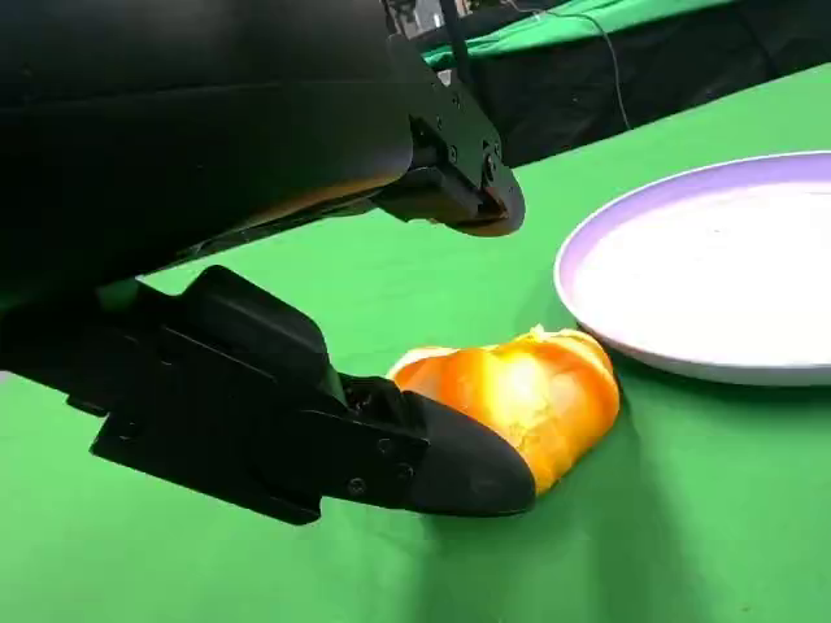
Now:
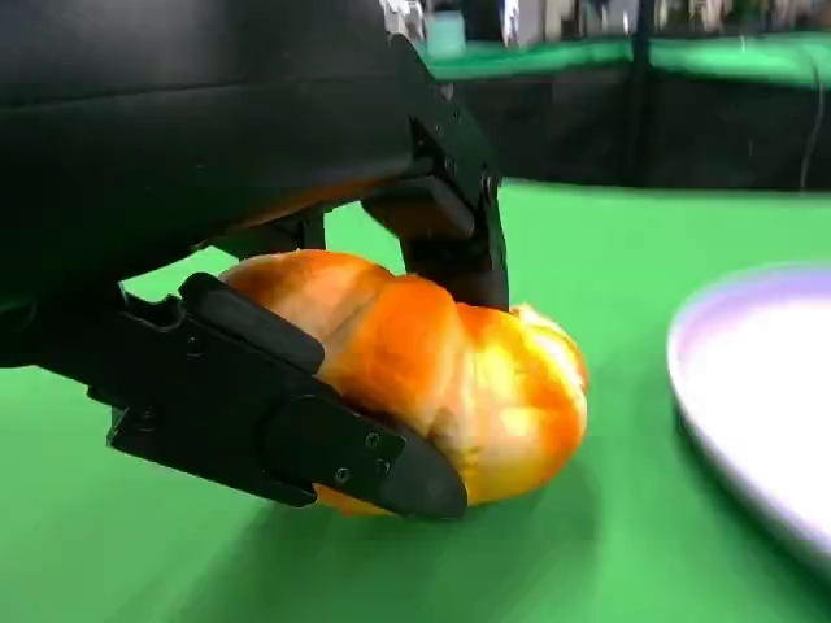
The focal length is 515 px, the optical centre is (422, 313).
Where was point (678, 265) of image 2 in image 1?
[549, 215]
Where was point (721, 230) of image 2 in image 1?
[572, 176]
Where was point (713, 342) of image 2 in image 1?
[585, 263]
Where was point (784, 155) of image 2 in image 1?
[603, 93]
